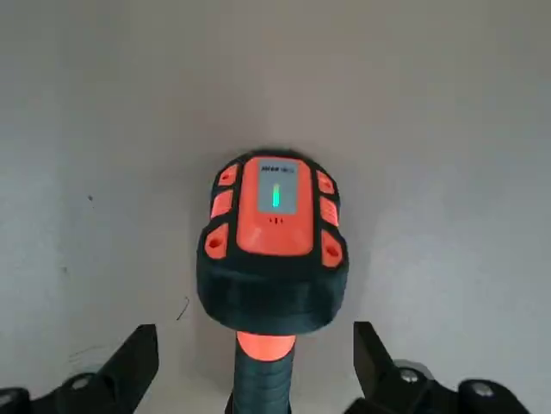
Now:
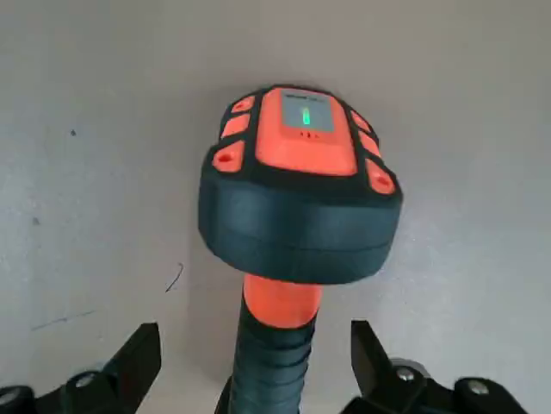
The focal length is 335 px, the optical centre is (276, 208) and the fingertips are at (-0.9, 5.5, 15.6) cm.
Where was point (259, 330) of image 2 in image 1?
[250, 364]
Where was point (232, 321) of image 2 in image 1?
[231, 347]
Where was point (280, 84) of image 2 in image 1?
[258, 151]
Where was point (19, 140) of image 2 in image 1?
[46, 210]
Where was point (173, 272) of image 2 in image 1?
[181, 305]
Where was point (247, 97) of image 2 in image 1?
[232, 164]
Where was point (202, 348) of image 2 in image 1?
[209, 365]
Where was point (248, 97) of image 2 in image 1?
[232, 164]
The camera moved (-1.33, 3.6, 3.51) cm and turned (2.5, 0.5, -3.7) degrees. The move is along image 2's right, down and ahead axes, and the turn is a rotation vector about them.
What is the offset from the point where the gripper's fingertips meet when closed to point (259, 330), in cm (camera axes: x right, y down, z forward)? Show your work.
Same point in image 1: (250, 364)
Lens distortion: small
Corrected for the turn = (250, 364) rotated by (-2.5, -0.5, 3.7) degrees = (236, 380)
Disparity in y = 380 − 330 = 50 px
Pixels from centre = 380 − 208 = 172 px
Depth = (focal length × move down − pixels from centre × move ahead) ÷ disparity = (335 × 3.6 − 172 × 3.51) ÷ 50 = (1206 − 603.72) ÷ 50 = 602.28 ÷ 50 = 12.0 cm
Right of the camera = (x − centre x) × depth ÷ focal length = (259 − 276) × 12.0 ÷ 335 = -0.6 cm
Down from the camera = (y − centre y) × depth ÷ focal length = (330 − 208) × 12.0 ÷ 335 = 4.4 cm
Offset = (right, down, depth) − fingertips = (-0.6, 4.4, 12.0) − (-0.9, 5.5, 15.6) = (0.3, -1.1, -3.6) cm
Between the fingers? maybe
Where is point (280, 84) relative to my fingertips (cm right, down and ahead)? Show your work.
Same point in image 1: (258, 151)
Lens distortion: small
Corrected for the turn = (258, 151) rotated by (-2.5, -0.5, 3.7) degrees = (258, 165)
Disparity in y = 165 − 84 = 81 px
Pixels from centre = 165 − 208 = -43 px
Depth = (focal length × move down − pixels from centre × move ahead) ÷ disparity = (335 × 3.6 − (-43) × 3.51) ÷ 81 = (1206 − (-150.93)) ÷ 81 = 1356.93 ÷ 81 = 16.8 cm
Right of the camera = (x − centre x) × depth ÷ focal length = (280 − 276) × 16.8 ÷ 335 = 0.2 cm
Down from the camera = (y − centre y) × depth ÷ focal length = (84 − 208) × 16.8 ÷ 335 = -6.2 cm
Offset = (right, down, depth) − fingertips = (0.2, -6.2, 16.8) − (-0.9, 5.5, 15.6) = (1.1, -11.7, 1.2) cm
Between the fingers? no
